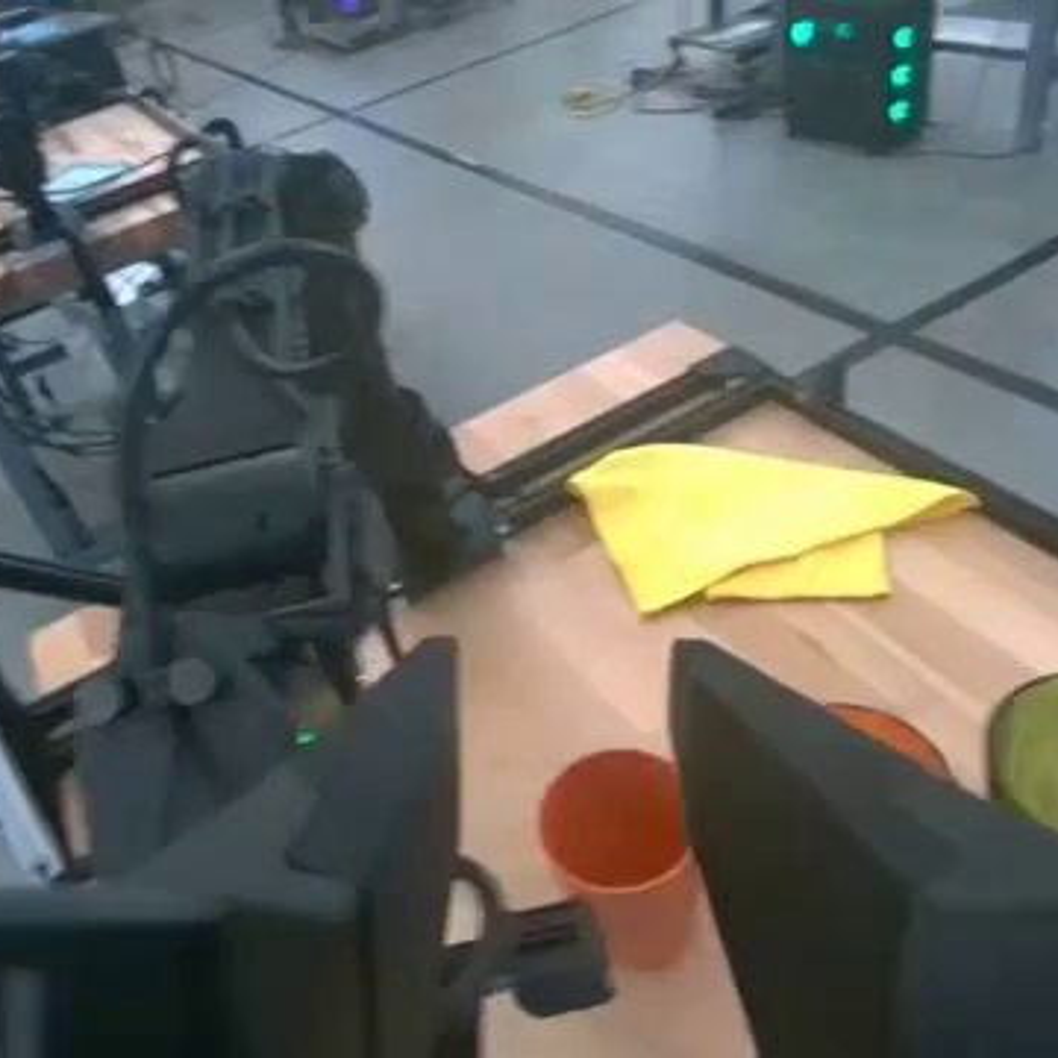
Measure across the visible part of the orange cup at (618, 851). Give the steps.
Physical size ≈ 11.1 cm
Edge pixels: (598, 753), (642, 969)
Size in the image = √((642 − 598)² + (969 − 753)²) = 220 px
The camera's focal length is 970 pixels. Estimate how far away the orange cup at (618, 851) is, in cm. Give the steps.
Distance from the camera = focal length × physical size ÷ size in the image = 970 × 11.1 ÷ 220 = 48.9 cm
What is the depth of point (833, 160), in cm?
363.8
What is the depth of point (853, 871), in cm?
6.8
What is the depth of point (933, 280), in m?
2.806
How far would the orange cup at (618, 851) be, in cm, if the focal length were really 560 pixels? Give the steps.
Distance from the camera = focal length × physical size ÷ size in the image = 560 × 11.1 ÷ 220 = 28.3 cm
